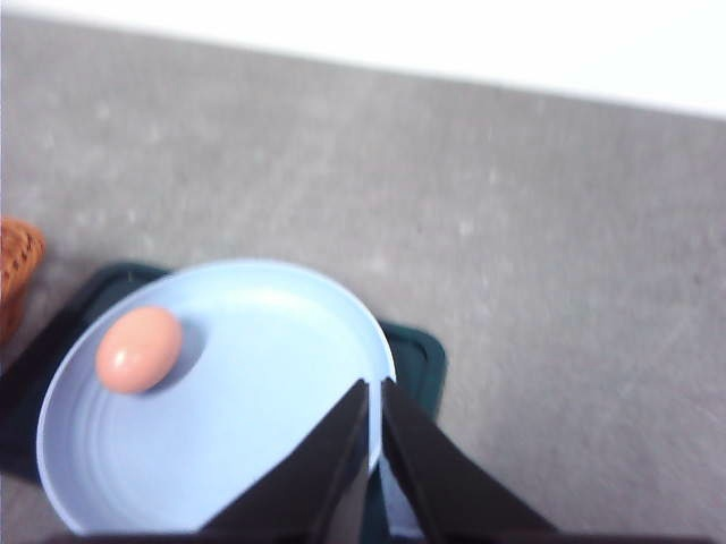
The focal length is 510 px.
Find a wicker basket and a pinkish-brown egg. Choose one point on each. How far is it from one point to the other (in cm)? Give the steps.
Wicker basket: at (24, 244), depth: about 32.9 cm
Pinkish-brown egg: at (140, 348), depth: about 30.4 cm
Offset across the image: about 10.6 cm
Depth offset = 32.9 - 30.4 = 2.5 cm
Distance = sqrt(offset across the image^2 + depth offset^2) = sqrt(10.6^2 + 2.5^2) = 10.9 cm
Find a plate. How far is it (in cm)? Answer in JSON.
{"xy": [152, 461], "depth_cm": 29.2}
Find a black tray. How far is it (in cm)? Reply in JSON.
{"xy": [420, 357], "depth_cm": 35.1}
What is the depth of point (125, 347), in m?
0.301
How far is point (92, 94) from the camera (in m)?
0.592
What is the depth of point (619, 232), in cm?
45.4
